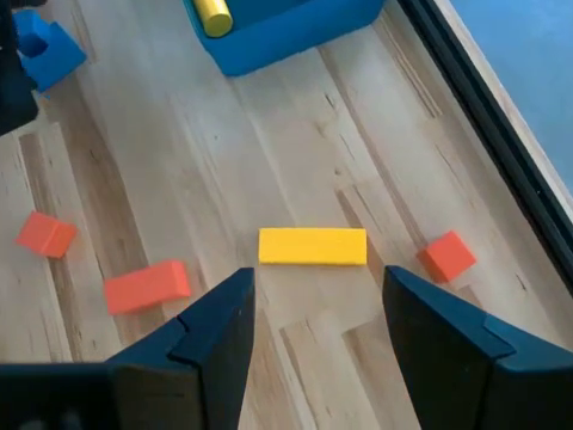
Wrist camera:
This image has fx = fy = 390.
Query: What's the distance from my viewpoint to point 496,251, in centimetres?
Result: 32.6 centimetres
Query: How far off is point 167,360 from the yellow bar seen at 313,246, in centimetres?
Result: 26.9 centimetres
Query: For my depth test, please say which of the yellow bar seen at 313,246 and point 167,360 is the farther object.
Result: The yellow bar seen at 313,246
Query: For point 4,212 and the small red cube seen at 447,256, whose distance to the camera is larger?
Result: Point 4,212
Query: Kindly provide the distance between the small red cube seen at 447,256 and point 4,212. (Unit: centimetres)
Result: 40.6 centimetres
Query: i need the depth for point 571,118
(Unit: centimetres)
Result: 125.6 centimetres
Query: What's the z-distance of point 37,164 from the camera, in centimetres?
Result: 38.0 centimetres
